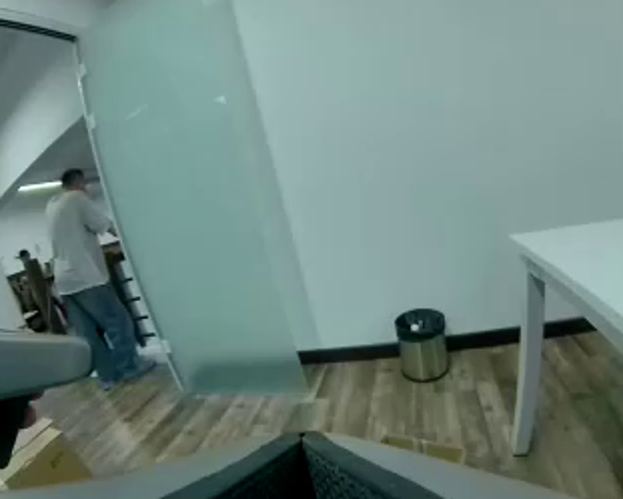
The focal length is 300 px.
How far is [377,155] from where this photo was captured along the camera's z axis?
4.625ft

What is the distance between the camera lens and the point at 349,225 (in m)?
1.521

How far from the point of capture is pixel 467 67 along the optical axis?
3.958 feet

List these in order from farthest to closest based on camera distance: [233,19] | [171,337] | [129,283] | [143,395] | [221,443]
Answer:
[129,283], [143,395], [171,337], [233,19], [221,443]

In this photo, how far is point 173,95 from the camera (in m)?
1.306

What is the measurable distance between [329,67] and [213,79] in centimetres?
54.4

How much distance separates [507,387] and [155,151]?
78.38 inches

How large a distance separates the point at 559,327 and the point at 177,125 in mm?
2184

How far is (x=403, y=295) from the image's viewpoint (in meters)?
1.529

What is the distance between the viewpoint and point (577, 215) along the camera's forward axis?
1194mm

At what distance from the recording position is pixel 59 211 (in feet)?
5.992

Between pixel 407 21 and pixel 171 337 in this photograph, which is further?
pixel 171 337

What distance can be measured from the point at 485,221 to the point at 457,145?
1.249 ft

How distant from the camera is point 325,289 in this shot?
1634mm

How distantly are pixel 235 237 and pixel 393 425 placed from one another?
3.550ft

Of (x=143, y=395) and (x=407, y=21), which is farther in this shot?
(x=143, y=395)

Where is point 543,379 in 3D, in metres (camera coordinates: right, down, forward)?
(1.048, 0.559, 1.081)

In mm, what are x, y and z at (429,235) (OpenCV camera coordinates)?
(574, -75, 1425)

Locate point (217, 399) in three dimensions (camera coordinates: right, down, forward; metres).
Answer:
(-0.555, 0.867, 1.591)

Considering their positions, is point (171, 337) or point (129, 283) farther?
point (129, 283)

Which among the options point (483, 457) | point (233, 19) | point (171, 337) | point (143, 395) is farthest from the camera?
point (143, 395)

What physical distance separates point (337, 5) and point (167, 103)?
939 millimetres

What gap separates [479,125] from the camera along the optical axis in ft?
4.103
